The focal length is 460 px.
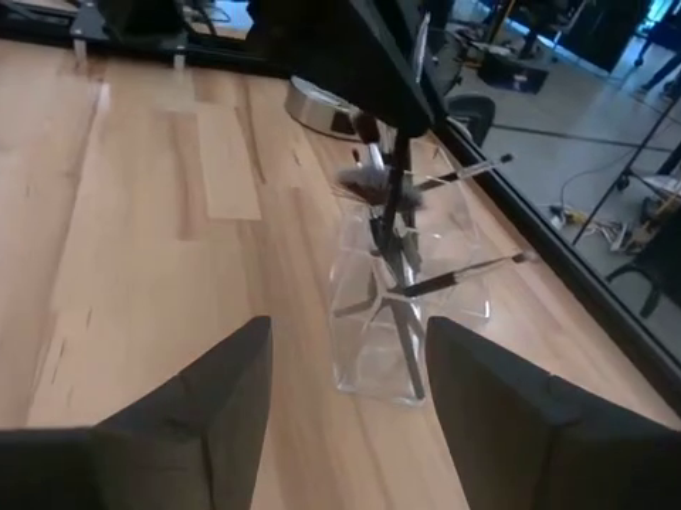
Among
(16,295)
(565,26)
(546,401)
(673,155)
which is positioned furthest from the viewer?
(565,26)

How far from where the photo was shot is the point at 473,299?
0.357m

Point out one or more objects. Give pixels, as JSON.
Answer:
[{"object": "container", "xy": [406, 319]}]

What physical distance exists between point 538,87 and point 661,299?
2636mm

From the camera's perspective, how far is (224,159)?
0.410 m

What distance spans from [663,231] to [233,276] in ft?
7.531

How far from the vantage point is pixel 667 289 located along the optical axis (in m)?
2.060

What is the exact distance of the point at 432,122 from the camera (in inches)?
7.27

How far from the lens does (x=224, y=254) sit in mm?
316

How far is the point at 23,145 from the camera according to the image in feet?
1.131

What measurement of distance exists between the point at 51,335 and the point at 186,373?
0.204m

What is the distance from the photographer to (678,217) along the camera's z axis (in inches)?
79.34

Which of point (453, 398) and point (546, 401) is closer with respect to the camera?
point (546, 401)

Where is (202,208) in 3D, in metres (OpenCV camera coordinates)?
(-0.106, -0.035, 0.347)

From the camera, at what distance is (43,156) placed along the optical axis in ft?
1.119

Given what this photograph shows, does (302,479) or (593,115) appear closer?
(302,479)

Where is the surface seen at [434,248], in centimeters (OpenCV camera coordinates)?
(7.8, -0.5, 39.2)

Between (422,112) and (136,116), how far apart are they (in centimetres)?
33.9
